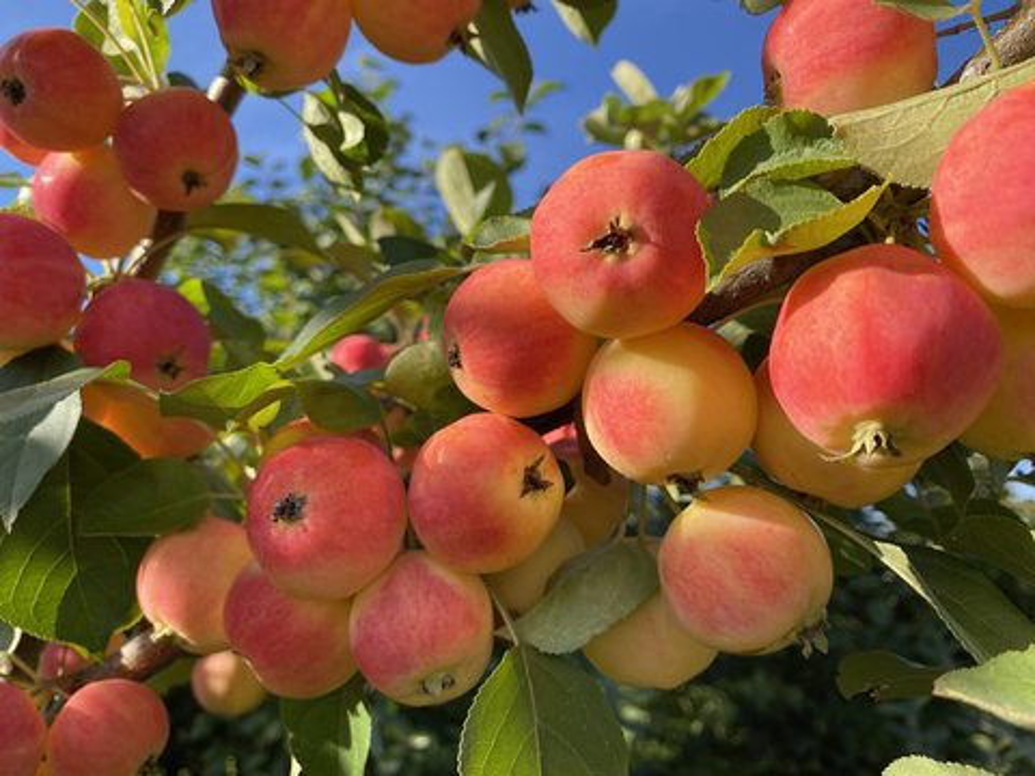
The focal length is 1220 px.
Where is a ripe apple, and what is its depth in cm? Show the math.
Location: (882, 356)
Opposite edges: (770, 356), (1001, 356)
Span in the image = 1001 − 770 = 231 px
True span ≈ 4.3 cm
Depth = focal length × true span ÷ span in the image = 1220 × 4.3 ÷ 231 = 22.7 cm
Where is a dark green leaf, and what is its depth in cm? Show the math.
Location: (363, 307)
Opposite edges: (277, 363), (464, 270)
Span in the image = √((464 − 277)² + (363 − 270)²) = 209 px
True span ≈ 5.3 cm
Depth = focal length × true span ÷ span in the image = 1220 × 5.3 ÷ 209 = 30.9 cm
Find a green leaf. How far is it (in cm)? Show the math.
Location: (775, 223)
Opposite edges: (701, 242), (887, 186)
Span in the image = √((887 − 701)² + (242 − 186)²) = 194 px
True span ≈ 3.8 cm
Depth = focal length × true span ÷ span in the image = 1220 × 3.8 ÷ 194 = 23.9 cm
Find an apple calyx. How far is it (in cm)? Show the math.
Location: (867, 445)
Opposite edges: (824, 460), (891, 436)
Span in the image = √((891 − 824)² + (460 − 436)²) = 71 px
True span ≈ 1.3 cm
Depth = focal length × true span ÷ span in the image = 1220 × 1.3 ÷ 71 = 22.3 cm
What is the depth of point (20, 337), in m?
0.352
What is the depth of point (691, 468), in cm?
26.4
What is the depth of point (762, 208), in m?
0.242
